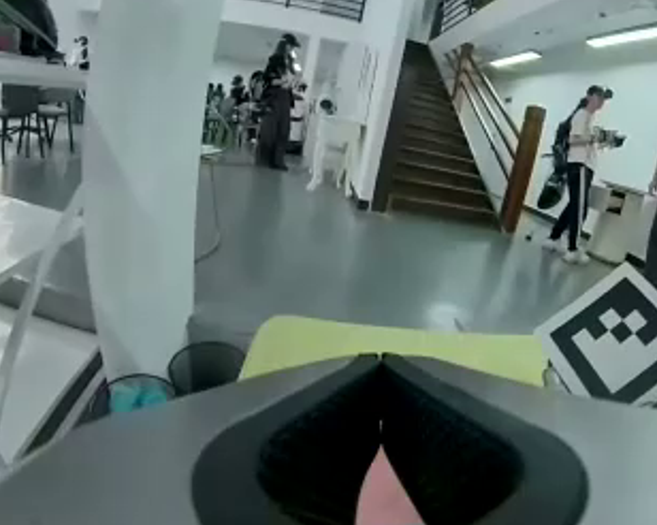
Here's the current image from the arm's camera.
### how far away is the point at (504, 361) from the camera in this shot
Roughly 51.7 cm.

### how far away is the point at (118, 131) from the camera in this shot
Roughly 64.9 cm.

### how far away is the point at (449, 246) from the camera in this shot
Roughly 219.8 cm.

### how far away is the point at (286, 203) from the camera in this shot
Roughly 246.4 cm.

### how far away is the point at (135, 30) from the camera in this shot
Roughly 56.1 cm.

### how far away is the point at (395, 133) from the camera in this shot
Roughly 252.0 cm.

